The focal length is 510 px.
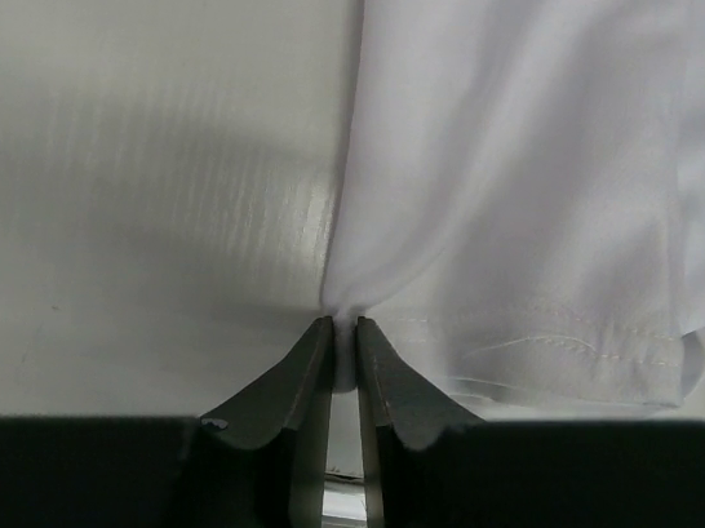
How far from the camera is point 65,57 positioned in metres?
0.137

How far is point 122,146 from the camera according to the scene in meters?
0.142

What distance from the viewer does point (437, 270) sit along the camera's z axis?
6.19 inches

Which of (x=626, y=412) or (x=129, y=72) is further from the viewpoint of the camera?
(x=626, y=412)

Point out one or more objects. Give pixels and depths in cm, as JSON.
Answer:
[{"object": "white t-shirt", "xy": [513, 172], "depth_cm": 15.7}]

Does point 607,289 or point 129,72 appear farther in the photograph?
point 607,289

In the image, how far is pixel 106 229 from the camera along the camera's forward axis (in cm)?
14.3

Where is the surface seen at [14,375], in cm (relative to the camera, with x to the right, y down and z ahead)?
(-9.7, 3.2, 14.1)

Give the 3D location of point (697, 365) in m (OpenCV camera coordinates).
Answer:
(0.121, 0.036, 0.177)

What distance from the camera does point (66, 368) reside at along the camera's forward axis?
0.143 m

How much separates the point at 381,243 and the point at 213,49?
0.073 meters

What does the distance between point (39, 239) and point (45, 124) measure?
0.032m

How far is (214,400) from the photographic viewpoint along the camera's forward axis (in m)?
0.151

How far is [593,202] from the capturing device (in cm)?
15.7

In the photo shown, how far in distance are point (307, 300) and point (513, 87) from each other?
0.089 metres

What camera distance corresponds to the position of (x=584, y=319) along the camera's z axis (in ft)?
0.527

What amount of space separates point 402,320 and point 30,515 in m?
0.133
